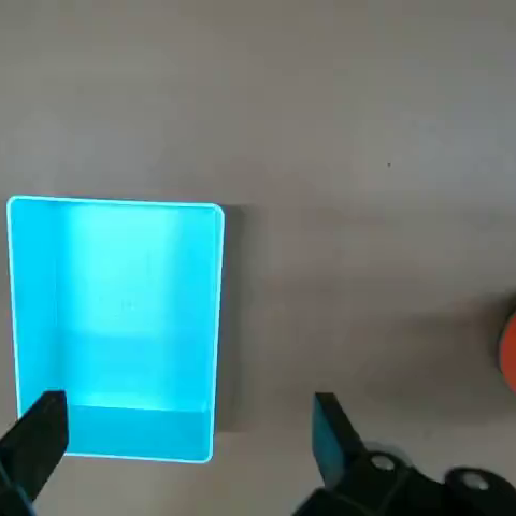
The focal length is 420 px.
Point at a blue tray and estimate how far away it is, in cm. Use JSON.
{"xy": [115, 321], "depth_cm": 58.6}
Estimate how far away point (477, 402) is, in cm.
59.9
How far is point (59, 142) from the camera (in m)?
0.540
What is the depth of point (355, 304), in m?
0.574
